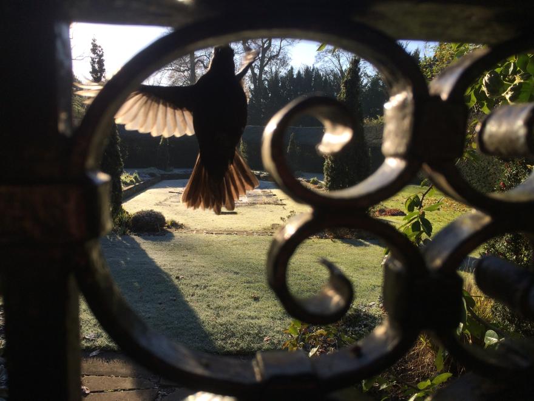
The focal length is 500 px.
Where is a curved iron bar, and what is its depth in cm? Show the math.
Position in the image: (332, 124)
Edge pixels: (265, 127), (398, 190)
Span in the image = sqrt((398 - 265)**2 + (190 - 127)**2) = 147 px
True span ~ 10.8 cm
Distance from the camera = focal length * true span / span in the image = 500 * 10.8 / 147 = 36.7 cm
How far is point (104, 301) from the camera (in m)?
0.357
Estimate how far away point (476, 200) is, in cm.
37.6
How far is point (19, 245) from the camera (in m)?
0.339
